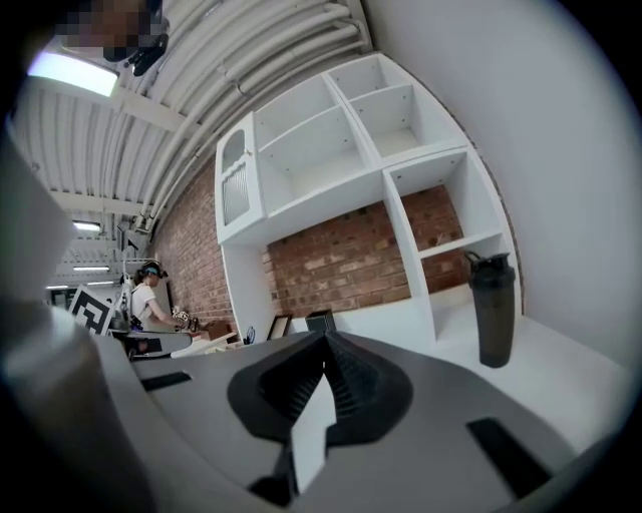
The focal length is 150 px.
- In this picture, how far from the camera is the surface at column 192, row 284?
Options: 50.7 in | 16.6 in | 29.0 in
- 50.7 in
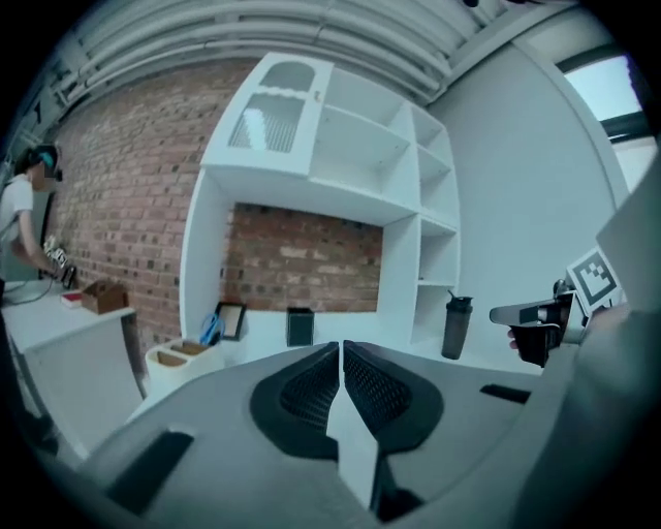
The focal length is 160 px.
- In this picture, how far from the camera is the surface at column 399, row 321?
Options: 8.9 in | 34.2 in | 14.0 in | 21.9 in
- 21.9 in
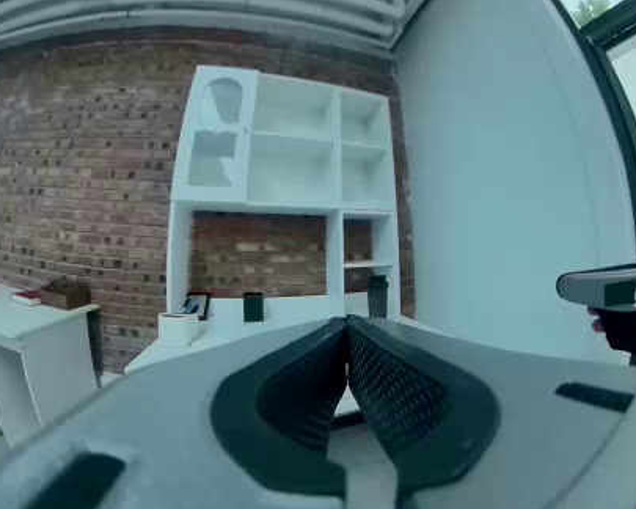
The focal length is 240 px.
- In this picture, how far from the camera is the surface at column 432, row 52?
Options: 23.1 in | 39.8 in | 68.6 in | 118.2 in
- 39.8 in
